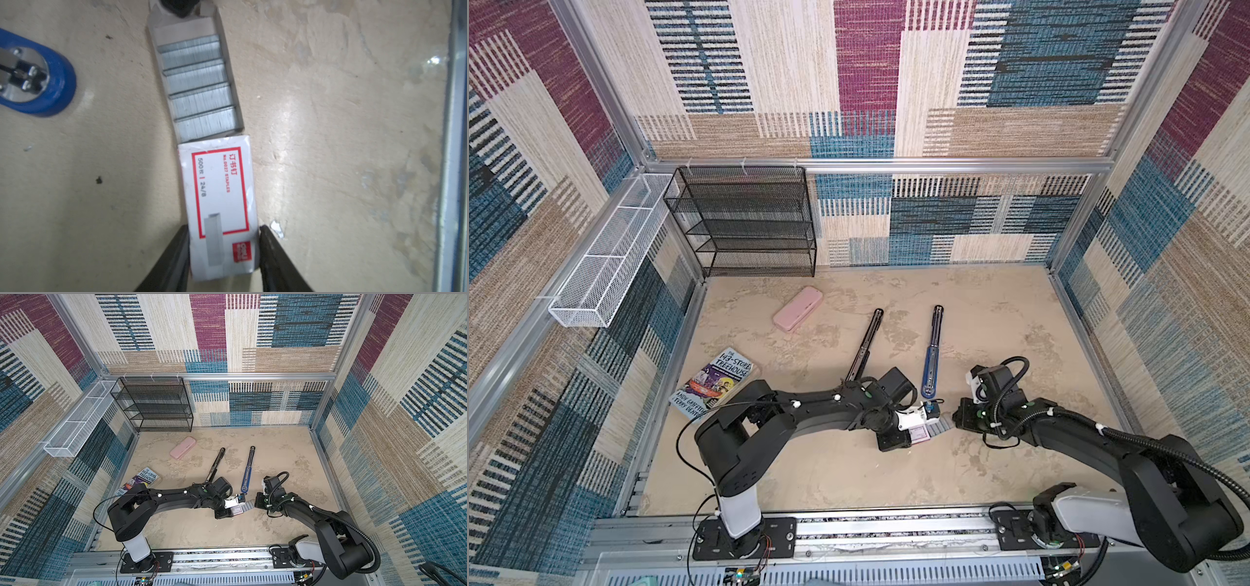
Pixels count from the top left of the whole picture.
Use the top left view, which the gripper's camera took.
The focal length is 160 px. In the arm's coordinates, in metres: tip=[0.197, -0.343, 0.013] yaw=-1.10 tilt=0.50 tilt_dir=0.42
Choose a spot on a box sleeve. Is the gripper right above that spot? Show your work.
Box sleeve: pixel (217, 182)
Going straight down, the gripper lands at: (222, 235)
Error right in the image ≈ -0.003 m
Error up in the image ≈ 0.031 m
Image right, in the arm's axes = (cos(yaw), sin(yaw)) = (cos(-1.10), sin(-1.10)) = (0.454, -0.891)
Image up, in the arm's axes = (-sin(yaw), cos(yaw)) = (0.891, 0.454)
Move = error right * image right + error up * image up = -0.003 * (0.454, -0.891) + 0.031 * (0.891, 0.454) = (0.026, 0.017) m
Goal = tip + move = (0.197, -0.343) + (0.026, 0.017) = (0.223, -0.326) m
Distance to move = sqrt(0.026^2 + 0.017^2) = 0.031 m
Lined up (within 0.02 m)? 0.031 >= 0.02, so no
